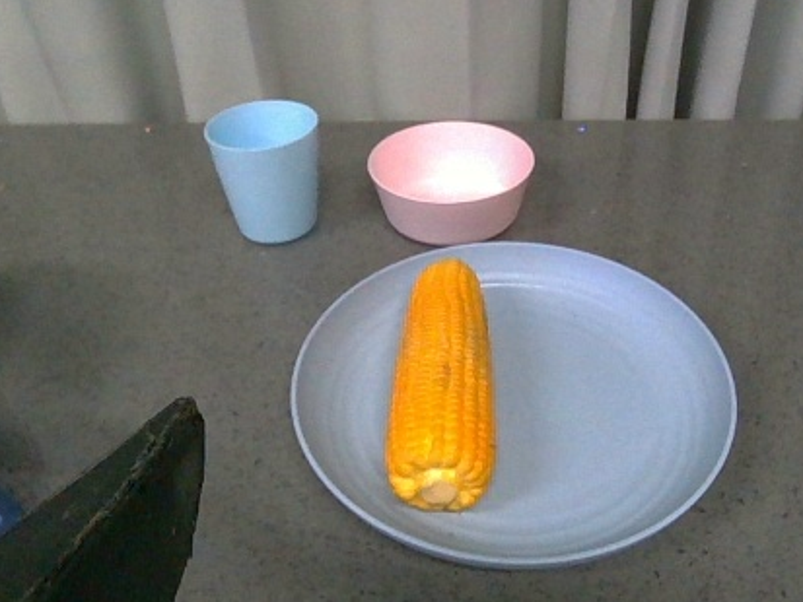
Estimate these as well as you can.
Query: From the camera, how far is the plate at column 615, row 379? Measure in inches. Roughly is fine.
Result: 17 in
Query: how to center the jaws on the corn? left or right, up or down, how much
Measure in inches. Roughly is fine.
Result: 1 in left, 7 in down
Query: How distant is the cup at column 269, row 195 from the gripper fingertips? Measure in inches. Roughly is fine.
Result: 17 in
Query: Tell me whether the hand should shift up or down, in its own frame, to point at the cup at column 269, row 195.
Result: down
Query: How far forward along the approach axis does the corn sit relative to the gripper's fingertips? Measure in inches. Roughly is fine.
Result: 7 in
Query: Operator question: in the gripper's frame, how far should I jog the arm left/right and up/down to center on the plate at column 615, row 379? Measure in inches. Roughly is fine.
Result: 3 in right, 8 in down
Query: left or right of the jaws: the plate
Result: right
